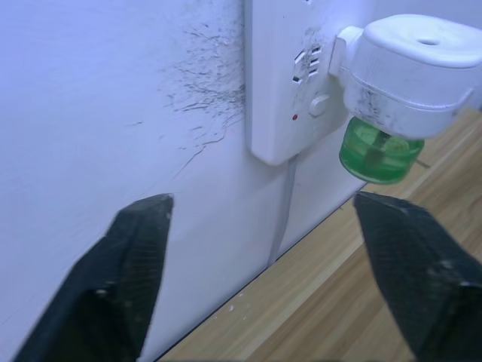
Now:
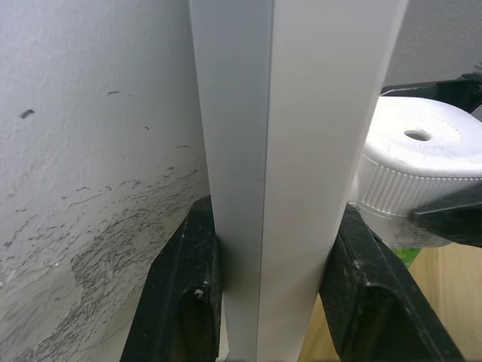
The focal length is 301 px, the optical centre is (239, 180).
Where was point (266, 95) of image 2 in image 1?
out of view
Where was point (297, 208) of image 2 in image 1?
out of view
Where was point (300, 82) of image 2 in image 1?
out of view
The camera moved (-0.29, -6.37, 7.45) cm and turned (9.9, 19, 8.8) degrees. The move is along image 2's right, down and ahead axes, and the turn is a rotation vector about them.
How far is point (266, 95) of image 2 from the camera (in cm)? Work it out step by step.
Match in image 1: out of view, so can't triangulate
Estimated depth ~ 4.8 cm
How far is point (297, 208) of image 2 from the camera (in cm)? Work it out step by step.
Match in image 1: out of view, so can't triangulate
Estimated depth ~ 5.9 cm
